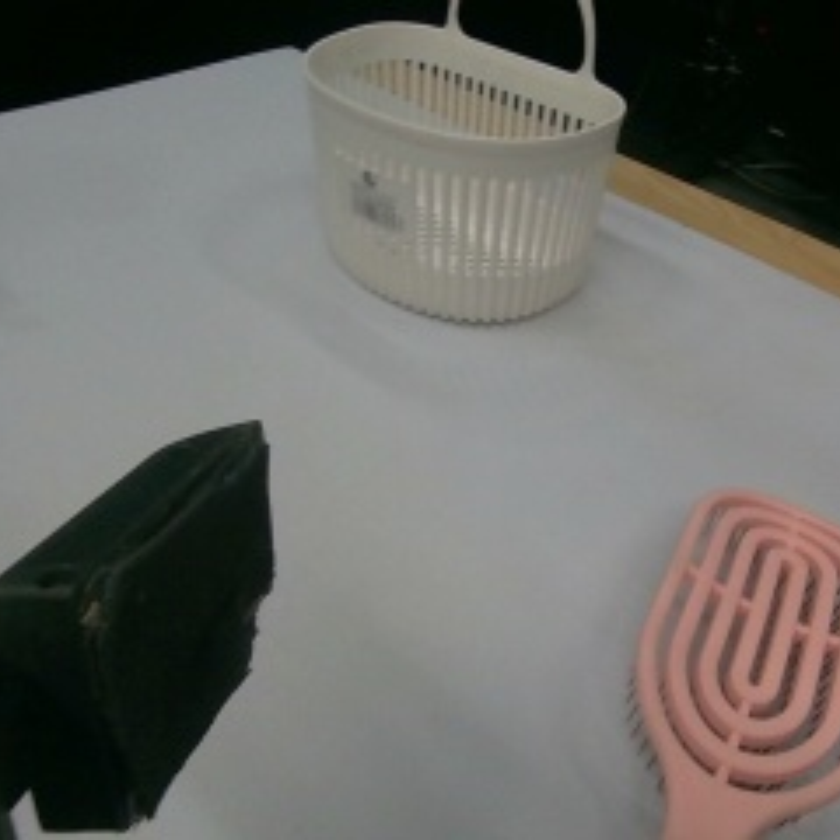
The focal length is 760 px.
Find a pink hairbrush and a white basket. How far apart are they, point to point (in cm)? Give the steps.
Pink hairbrush: pixel (771, 621), depth ≈ 24.4 cm
White basket: pixel (477, 232), depth ≈ 35.0 cm
Gap in the image plane ≈ 18.1 cm
Depth gap = 35.0 − 24.4 = 10.6 cm
Total distance = √(gap in the image plane² + depth gap²) = √(18.1² + 10.6²) = 21.0 cm
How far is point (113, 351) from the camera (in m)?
0.347
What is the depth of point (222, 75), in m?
0.588
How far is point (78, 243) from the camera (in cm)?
40.7
